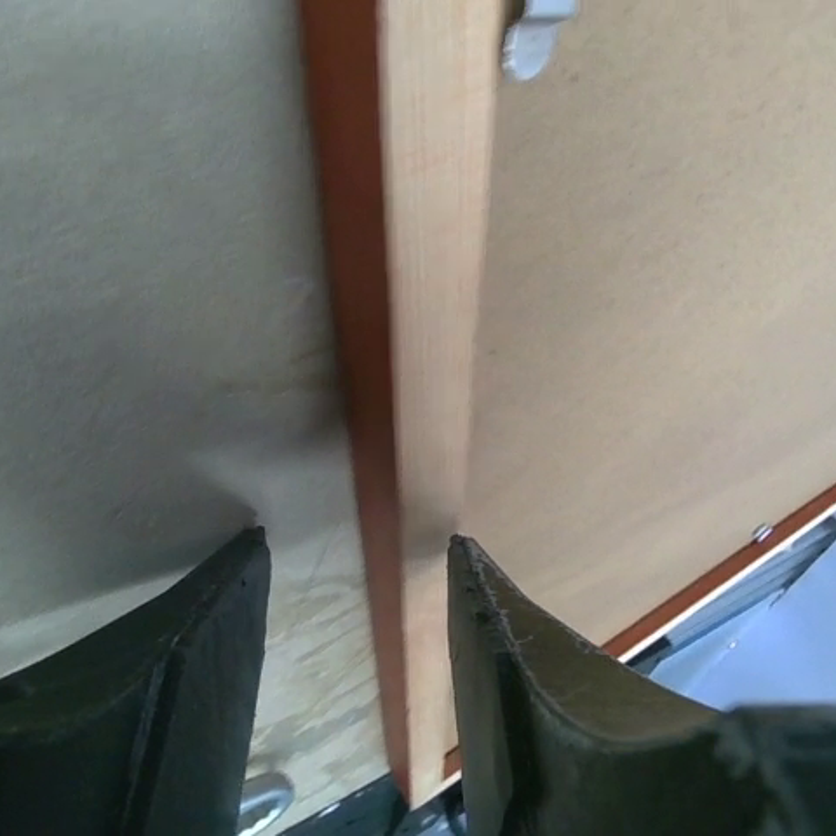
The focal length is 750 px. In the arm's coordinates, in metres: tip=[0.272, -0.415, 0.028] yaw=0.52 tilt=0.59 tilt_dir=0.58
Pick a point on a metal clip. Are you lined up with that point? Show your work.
Metal clip: pixel (523, 56)
Where the gripper would land: (328, 507)
Gap right in the picture: about 0.026 m
Gap up in the picture: about 0.088 m
Picture right, in the arm's axes = (cos(yaw), sin(yaw)) = (cos(0.52), sin(0.52)) = (0.868, 0.497)
Picture up, in the arm's axes = (-sin(yaw), cos(yaw)) = (-0.497, 0.868)
Move = gap right * picture right + gap up * picture up = 0.026 * (0.868, 0.497) + 0.088 * (-0.497, 0.868) = (-0.021, 0.089) m
New position = tip + move = (0.272, -0.415) + (-0.021, 0.089) = (0.251, -0.326) m
Length of the move = sqrt((-0.021)^2 + 0.089^2) = 0.091 m
Lined up (within 0.02 m)? 0.091 >= 0.02, so no
